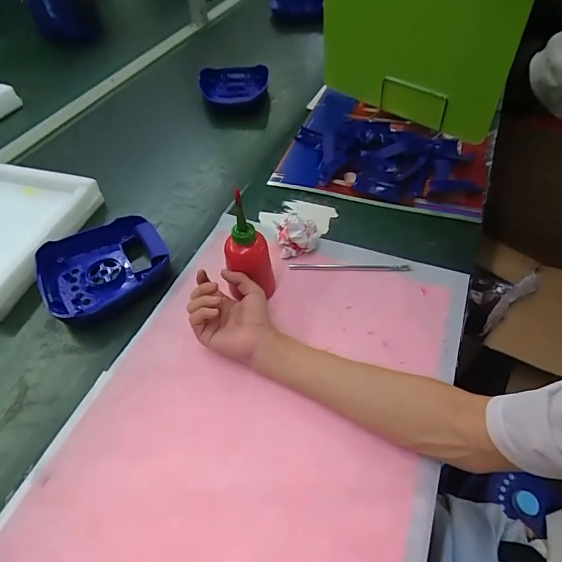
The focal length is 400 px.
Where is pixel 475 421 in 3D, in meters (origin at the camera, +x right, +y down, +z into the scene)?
(0.182, 0.131, 0.375)

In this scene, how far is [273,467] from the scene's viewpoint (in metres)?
0.446

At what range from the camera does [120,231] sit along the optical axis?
0.648m

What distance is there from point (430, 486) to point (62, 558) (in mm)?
369

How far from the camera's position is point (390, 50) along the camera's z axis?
614mm

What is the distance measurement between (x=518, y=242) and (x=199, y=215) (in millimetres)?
891

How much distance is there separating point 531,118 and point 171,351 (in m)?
1.610

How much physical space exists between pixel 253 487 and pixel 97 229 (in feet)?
1.489

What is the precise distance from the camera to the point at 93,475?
16.98 inches

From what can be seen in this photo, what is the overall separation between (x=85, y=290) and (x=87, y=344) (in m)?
0.087

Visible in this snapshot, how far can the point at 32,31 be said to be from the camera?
4.404 feet

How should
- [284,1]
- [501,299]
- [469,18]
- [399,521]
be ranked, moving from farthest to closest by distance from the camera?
1. [284,1]
2. [501,299]
3. [469,18]
4. [399,521]

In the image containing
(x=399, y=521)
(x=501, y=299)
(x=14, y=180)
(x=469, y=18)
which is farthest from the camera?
(x=501, y=299)

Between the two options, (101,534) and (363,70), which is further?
(363,70)

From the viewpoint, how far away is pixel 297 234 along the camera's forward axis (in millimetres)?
597

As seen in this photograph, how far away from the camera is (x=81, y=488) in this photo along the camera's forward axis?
42.4 cm

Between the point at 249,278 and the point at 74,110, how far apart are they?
75.3 cm

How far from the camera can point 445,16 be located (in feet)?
1.892

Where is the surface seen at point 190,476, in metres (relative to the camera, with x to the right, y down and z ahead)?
(-0.098, 0.212, 0.436)

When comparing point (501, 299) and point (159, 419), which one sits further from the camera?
point (501, 299)

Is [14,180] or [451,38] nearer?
[451,38]

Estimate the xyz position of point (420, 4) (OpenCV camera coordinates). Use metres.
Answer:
(0.185, -0.367, 0.532)

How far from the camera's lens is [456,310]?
542 mm
